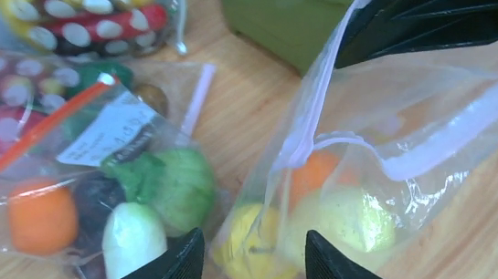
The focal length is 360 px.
Distance from the end of the fingers to the green tub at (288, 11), please. [cm]
Answer:
37
